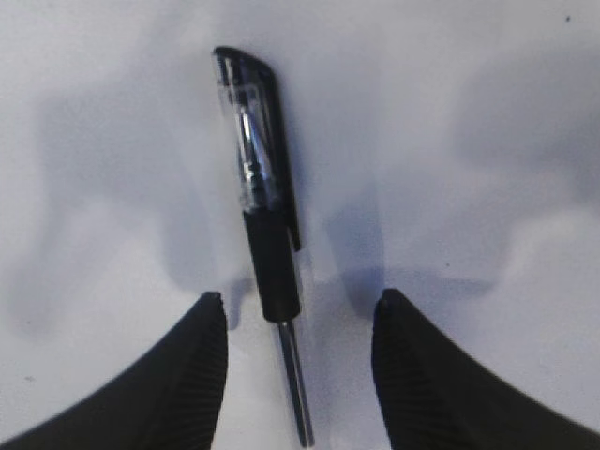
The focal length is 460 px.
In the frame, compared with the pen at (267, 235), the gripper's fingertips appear lower.
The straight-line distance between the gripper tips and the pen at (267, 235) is 2cm.
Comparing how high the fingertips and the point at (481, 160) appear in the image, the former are lower.
